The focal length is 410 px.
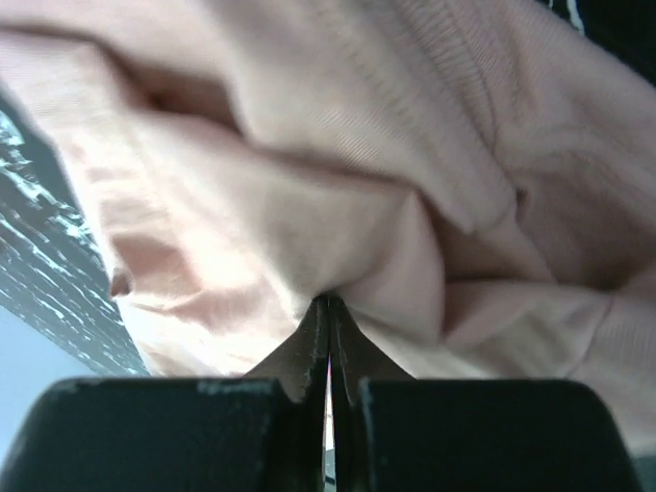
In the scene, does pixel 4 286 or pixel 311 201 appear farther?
pixel 4 286

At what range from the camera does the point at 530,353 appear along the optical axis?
107mm

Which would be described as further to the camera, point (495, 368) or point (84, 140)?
point (84, 140)

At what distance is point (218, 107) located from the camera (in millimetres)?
113

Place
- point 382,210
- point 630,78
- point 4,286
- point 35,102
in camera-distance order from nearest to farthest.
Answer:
point 630,78
point 382,210
point 35,102
point 4,286

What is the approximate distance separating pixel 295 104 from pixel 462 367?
0.282ft

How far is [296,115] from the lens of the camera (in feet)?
0.296

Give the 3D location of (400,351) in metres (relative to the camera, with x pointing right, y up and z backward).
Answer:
(0.022, -0.032, -0.124)

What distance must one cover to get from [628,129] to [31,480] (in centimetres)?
9.6

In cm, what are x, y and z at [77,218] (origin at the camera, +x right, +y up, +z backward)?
(-14.5, 1.6, -23.7)

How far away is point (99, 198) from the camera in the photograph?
0.162 meters

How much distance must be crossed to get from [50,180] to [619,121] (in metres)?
0.244

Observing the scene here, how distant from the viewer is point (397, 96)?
79 millimetres

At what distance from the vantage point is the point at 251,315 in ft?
0.598

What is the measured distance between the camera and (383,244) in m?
0.103

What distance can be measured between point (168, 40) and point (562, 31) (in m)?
0.087

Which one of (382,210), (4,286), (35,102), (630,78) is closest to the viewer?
(630,78)

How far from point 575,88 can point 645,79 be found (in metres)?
0.012

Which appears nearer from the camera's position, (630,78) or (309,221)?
(630,78)

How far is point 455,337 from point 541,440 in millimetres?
83

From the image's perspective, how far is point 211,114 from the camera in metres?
0.117

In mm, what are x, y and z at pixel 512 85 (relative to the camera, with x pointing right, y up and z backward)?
(34, 30, -75)

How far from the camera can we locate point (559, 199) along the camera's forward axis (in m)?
0.090
